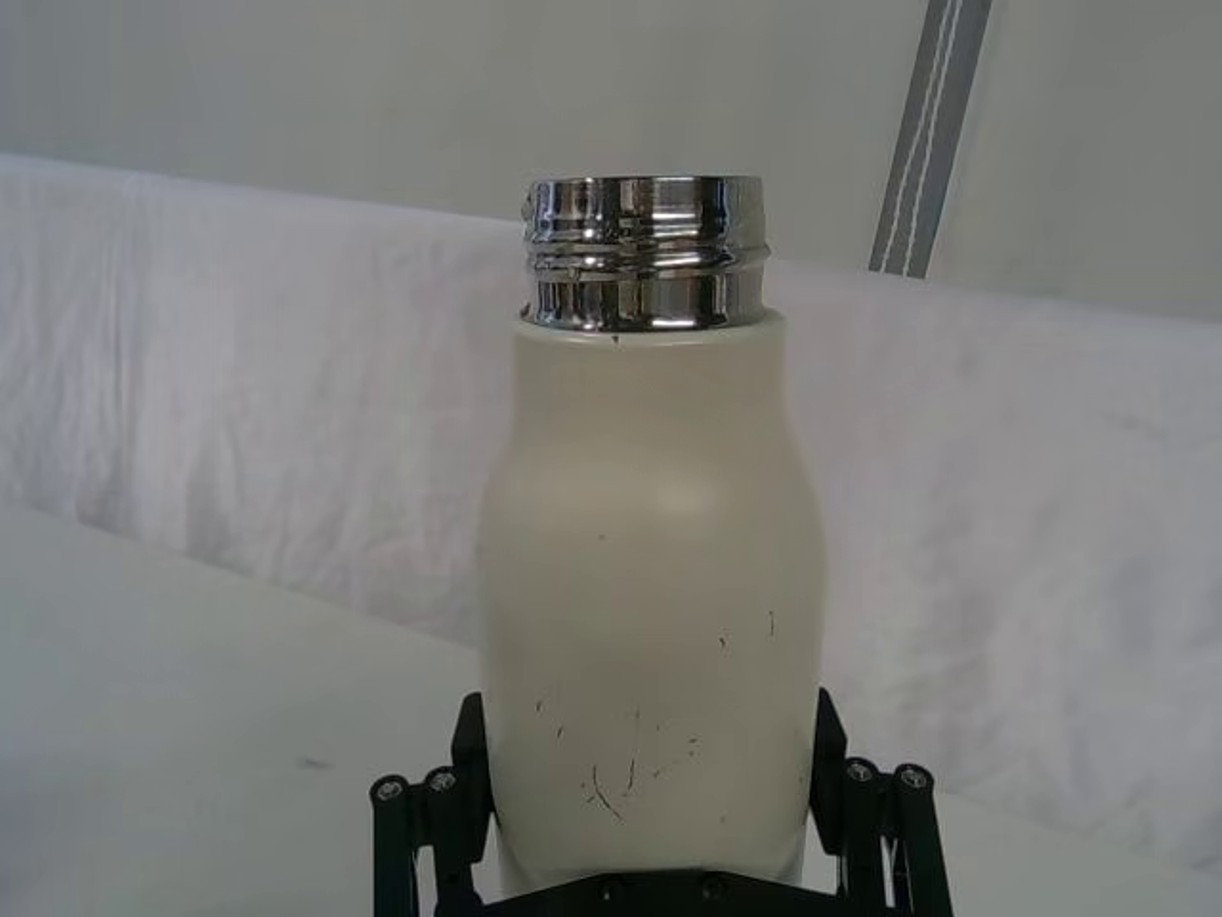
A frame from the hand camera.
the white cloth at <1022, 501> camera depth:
19 inches
